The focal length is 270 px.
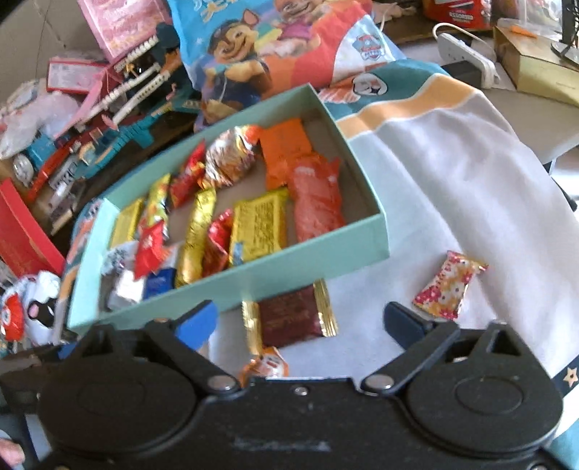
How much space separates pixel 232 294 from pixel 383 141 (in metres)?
0.227

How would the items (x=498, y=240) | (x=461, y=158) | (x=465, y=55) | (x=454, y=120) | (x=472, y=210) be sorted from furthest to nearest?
(x=465, y=55)
(x=454, y=120)
(x=461, y=158)
(x=472, y=210)
(x=498, y=240)

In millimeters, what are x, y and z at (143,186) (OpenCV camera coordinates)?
(-248, -85, 373)

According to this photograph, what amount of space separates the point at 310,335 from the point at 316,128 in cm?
25.8

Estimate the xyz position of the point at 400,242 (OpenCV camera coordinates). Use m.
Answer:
(0.084, 0.003, 0.212)

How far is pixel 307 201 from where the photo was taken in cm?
24.4

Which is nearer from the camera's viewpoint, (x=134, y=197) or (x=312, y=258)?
(x=312, y=258)

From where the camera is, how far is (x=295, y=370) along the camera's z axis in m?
0.188

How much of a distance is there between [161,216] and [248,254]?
0.562 feet

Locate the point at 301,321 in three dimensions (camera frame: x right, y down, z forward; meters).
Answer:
(0.002, 0.063, 0.200)

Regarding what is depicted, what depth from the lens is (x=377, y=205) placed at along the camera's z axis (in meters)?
0.174

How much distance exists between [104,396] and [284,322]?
0.170 metres

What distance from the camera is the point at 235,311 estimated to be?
0.233 m

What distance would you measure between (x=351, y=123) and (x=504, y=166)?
7.72 inches

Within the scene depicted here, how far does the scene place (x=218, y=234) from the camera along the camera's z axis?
25.1cm

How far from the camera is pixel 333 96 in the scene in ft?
1.224

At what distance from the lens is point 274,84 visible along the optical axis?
0.372 meters

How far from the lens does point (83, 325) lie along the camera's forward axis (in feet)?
0.742

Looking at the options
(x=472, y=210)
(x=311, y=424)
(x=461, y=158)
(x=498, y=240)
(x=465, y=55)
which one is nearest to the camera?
(x=311, y=424)

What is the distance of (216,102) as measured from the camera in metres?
0.395

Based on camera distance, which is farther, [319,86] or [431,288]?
[319,86]

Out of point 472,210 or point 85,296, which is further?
point 85,296

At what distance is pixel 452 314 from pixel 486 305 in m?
0.031
